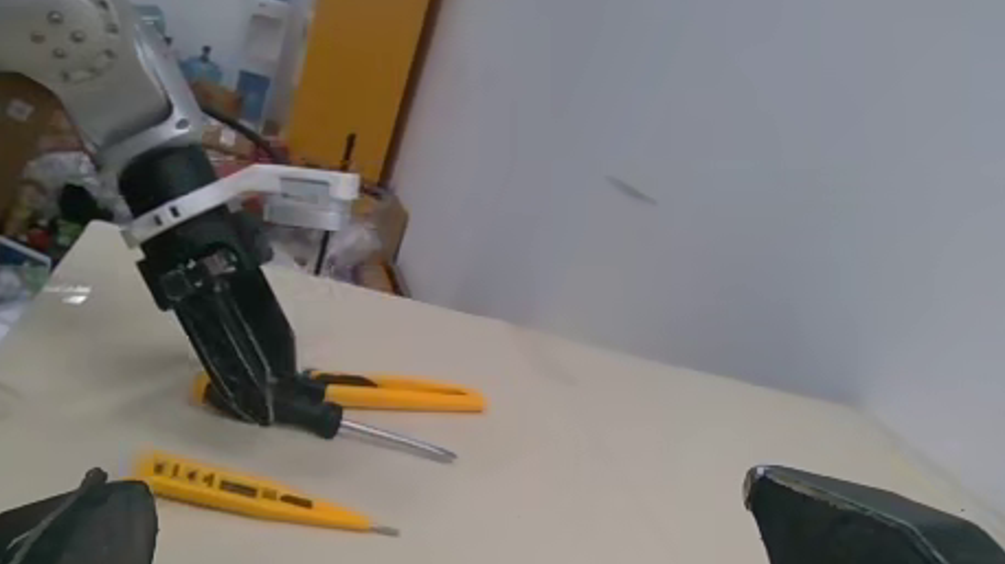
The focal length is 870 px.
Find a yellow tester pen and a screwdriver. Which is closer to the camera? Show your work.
Yellow tester pen: at (187, 481), depth ≈ 39.8 cm
Screwdriver: at (299, 404), depth ≈ 48.6 cm
Compare the depths: 39.8 < 48.6
Closer: yellow tester pen
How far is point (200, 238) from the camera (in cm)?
42.3
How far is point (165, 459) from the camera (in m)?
0.401
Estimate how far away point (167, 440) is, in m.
0.440
